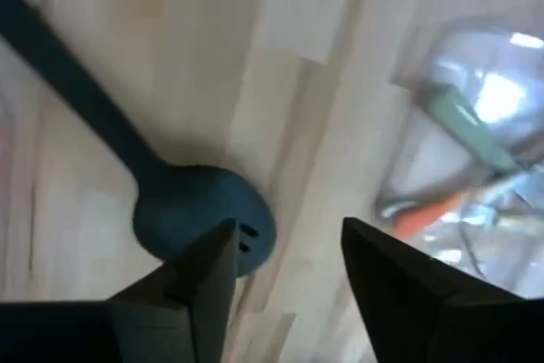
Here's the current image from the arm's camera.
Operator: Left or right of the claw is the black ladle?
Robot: Left
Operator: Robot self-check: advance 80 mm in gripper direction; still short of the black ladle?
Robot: No
